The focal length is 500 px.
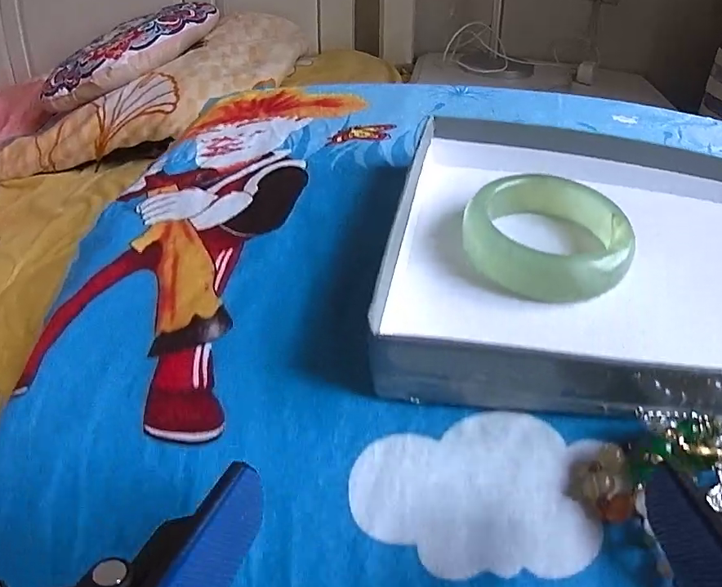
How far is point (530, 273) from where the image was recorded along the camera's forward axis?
189mm

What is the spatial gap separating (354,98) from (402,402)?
287 mm

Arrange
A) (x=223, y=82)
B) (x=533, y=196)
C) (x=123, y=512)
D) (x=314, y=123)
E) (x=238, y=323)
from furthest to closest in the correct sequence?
(x=223, y=82)
(x=314, y=123)
(x=533, y=196)
(x=238, y=323)
(x=123, y=512)

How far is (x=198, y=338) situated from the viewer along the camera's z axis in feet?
0.65

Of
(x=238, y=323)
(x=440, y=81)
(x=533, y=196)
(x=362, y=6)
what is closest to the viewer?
(x=238, y=323)

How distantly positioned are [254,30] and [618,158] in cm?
84.9

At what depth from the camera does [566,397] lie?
14.9 centimetres

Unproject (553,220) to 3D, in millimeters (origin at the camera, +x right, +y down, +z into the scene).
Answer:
(94, -38, 236)

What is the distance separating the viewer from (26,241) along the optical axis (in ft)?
1.92

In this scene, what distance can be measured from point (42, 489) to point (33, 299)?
16.93 inches

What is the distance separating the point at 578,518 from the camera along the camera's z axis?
0.425 feet

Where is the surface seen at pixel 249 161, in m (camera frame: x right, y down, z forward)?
(-0.073, -0.084, 0.310)

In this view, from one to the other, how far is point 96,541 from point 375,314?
4.74 inches

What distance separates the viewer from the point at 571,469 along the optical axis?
14.2 cm

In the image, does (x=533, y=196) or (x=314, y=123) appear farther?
(x=314, y=123)

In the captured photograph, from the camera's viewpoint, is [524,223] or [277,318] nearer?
[277,318]

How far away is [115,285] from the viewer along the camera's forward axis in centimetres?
23.0

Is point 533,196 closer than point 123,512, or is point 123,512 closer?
point 123,512

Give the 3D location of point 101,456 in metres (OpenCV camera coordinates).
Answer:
(-0.097, 0.056, 0.160)

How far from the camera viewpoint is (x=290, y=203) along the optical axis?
0.27 m

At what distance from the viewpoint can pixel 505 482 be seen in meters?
0.14

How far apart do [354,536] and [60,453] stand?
118mm

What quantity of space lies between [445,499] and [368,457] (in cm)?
2.8
